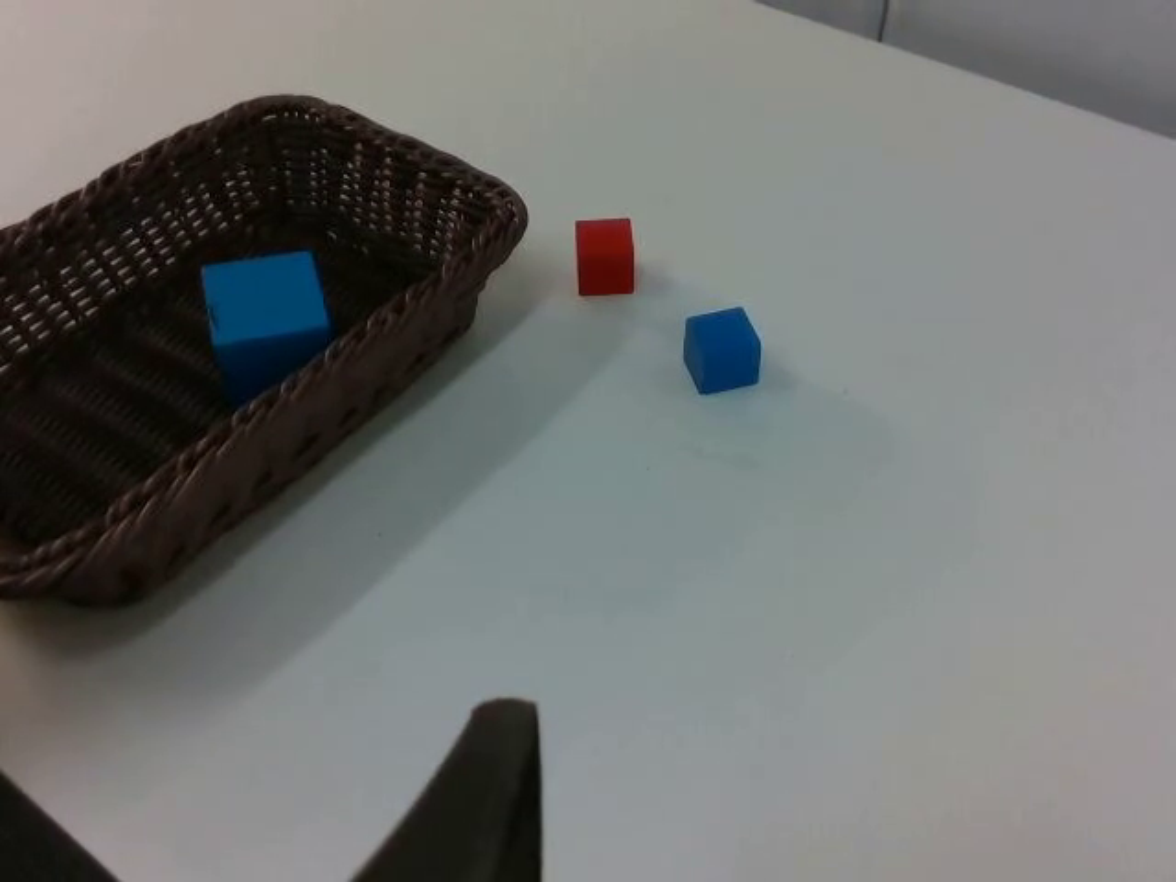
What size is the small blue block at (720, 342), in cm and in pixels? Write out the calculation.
True span ≈ 3.7 cm
Opposite edges: (714, 313), (730, 389)
Span in the image = sqrt((730 - 714)^2 + (389 - 313)^2) = 78 px
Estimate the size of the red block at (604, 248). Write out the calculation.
True span ≈ 3.8 cm
Opposite edges: (603, 219), (608, 294)
Span in the image = sqrt((608 - 603)^2 + (294 - 219)^2) = 75 px
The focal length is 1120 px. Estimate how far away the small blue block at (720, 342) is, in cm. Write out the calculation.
Depth = focal length * true span / span in the image = 1120 * 3.7 / 78 = 53.1 cm
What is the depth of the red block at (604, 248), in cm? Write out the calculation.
Depth = focal length * true span / span in the image = 1120 * 3.8 / 75 = 56.7 cm
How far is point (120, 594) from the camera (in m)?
0.440
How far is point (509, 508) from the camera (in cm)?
49.1
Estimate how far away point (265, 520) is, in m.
0.484
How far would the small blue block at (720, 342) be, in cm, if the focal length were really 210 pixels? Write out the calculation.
Depth = focal length * true span / span in the image = 210 * 3.7 / 78 = 10.0 cm
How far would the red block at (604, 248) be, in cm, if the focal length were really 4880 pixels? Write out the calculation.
Depth = focal length * true span / span in the image = 4880 * 3.8 / 75 = 247.3 cm
